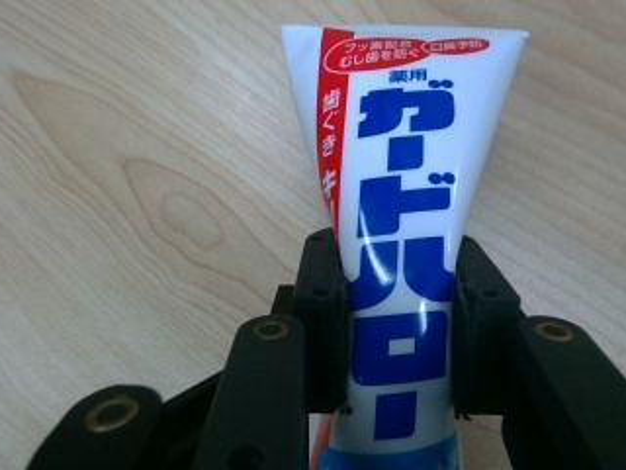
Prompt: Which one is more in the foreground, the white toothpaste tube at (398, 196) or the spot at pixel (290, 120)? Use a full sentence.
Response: In this photo, of the white toothpaste tube at (398, 196) and the spot at pixel (290, 120), the one closer to the camera is the white toothpaste tube at (398, 196).

